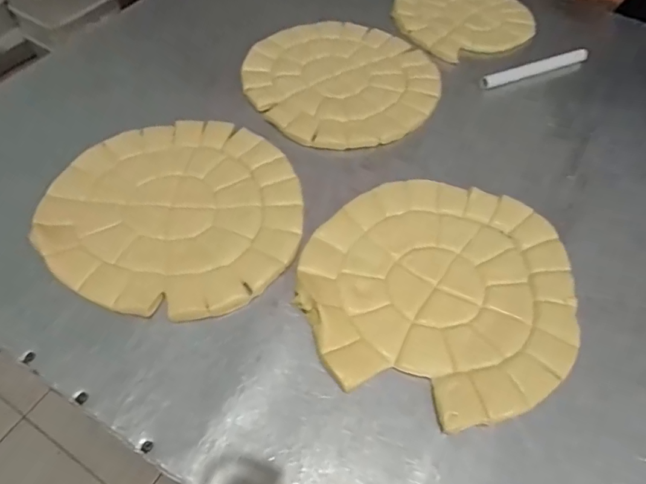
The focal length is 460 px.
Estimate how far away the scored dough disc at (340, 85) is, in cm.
72.6
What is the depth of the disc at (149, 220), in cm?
57.0
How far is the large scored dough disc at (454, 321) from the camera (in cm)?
52.5
